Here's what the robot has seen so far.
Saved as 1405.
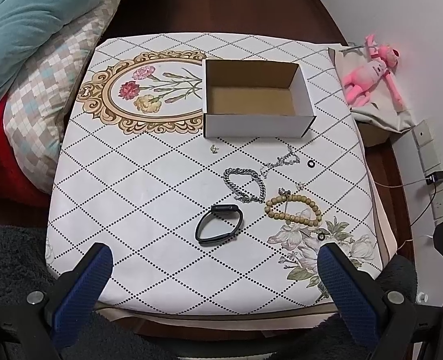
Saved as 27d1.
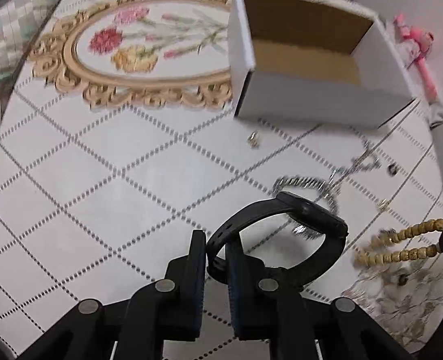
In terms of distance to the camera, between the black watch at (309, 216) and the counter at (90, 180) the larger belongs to the counter.
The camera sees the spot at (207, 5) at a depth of 0.270 metres.
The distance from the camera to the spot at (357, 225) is 0.215 metres.
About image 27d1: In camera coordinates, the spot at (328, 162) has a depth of 0.229 metres.
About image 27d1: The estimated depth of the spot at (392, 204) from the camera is 0.226 metres.
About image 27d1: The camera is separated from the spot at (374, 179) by 0.231 metres.
